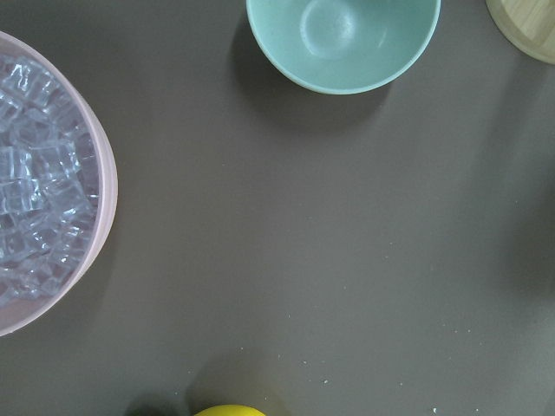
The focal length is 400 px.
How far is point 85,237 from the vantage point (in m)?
0.278

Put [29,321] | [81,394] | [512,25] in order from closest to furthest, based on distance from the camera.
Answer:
[29,321] → [512,25] → [81,394]

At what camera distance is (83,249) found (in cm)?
27.5

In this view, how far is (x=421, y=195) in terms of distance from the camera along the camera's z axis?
33.8 cm

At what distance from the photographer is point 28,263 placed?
0.923 feet

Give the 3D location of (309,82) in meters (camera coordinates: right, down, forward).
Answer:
(0.022, -0.089, 0.287)

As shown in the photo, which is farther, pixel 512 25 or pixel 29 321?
pixel 512 25

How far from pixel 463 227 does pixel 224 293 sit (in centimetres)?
21.1

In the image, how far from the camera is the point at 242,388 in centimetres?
34.8

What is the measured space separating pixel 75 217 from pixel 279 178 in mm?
157

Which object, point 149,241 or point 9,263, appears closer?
point 9,263

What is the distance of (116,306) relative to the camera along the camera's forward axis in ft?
1.131

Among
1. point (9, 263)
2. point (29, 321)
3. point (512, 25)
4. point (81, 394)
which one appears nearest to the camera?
point (29, 321)

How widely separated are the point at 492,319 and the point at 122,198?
0.331 m

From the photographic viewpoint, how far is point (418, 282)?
0.342m

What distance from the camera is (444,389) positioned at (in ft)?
1.137

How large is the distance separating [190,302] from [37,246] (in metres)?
0.125

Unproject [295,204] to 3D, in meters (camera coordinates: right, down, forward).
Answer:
(0.014, -0.002, 0.339)

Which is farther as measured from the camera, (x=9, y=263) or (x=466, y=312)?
(x=466, y=312)

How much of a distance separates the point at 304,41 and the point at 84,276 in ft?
0.889

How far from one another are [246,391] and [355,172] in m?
0.211

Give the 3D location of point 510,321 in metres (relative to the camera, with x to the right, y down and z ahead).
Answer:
(0.199, 0.098, 0.343)

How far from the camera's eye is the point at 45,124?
271 millimetres
